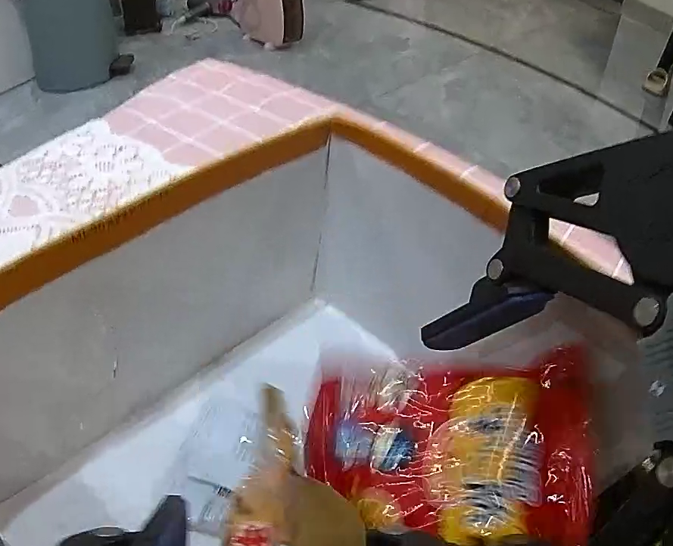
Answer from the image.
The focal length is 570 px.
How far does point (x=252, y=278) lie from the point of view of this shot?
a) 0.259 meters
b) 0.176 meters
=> a
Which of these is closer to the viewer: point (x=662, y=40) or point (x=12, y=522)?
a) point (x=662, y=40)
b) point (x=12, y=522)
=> b
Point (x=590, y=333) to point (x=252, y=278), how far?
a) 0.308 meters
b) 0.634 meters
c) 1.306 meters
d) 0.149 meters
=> d
